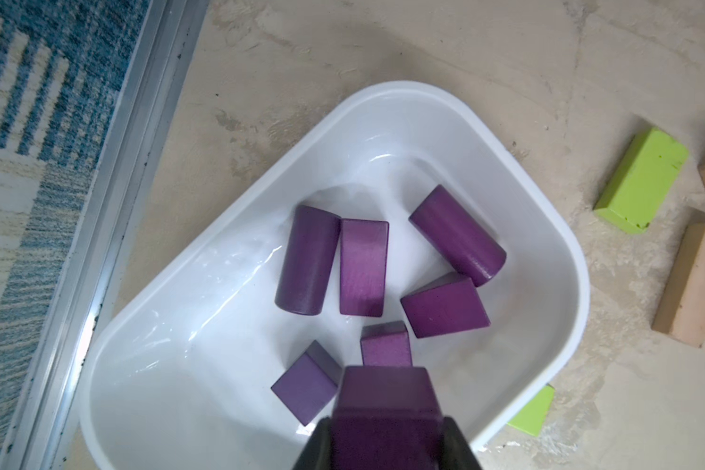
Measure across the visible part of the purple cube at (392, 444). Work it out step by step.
Real size ≈ 2.8 cm
Edges: (332, 443), (441, 445)
Size in pixels = sqrt((441 - 332)^2 + (445 - 443)^2) = 109 px
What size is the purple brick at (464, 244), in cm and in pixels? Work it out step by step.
Real size ≈ 5.9 cm
Edges: (423, 201), (494, 275)
Size in pixels = sqrt((494 - 423)^2 + (275 - 201)^2) = 103 px
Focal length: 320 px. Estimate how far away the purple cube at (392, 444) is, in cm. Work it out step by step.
Depth = focal length * real size / size in pixels = 320 * 2.8 / 109 = 8.2 cm
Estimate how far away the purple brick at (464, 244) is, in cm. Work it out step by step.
Depth = focal length * real size / size in pixels = 320 * 5.9 / 103 = 18.3 cm
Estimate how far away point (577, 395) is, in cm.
22.1
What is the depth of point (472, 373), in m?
0.194
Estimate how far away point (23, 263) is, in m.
0.234
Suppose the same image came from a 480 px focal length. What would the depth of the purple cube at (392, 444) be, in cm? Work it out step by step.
Depth = focal length * real size / size in pixels = 480 * 2.8 / 109 = 12.3 cm
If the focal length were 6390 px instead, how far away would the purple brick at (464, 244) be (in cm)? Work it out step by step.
Depth = focal length * real size / size in pixels = 6390 * 5.9 / 103 = 366.0 cm
